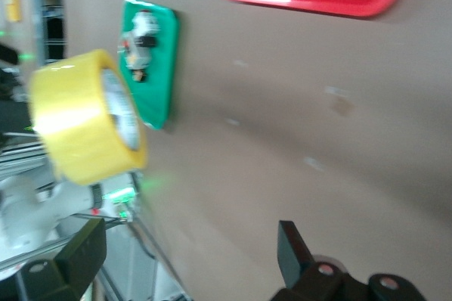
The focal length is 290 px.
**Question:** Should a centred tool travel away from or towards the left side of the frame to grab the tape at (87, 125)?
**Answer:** towards

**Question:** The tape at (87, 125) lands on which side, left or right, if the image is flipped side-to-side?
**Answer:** right

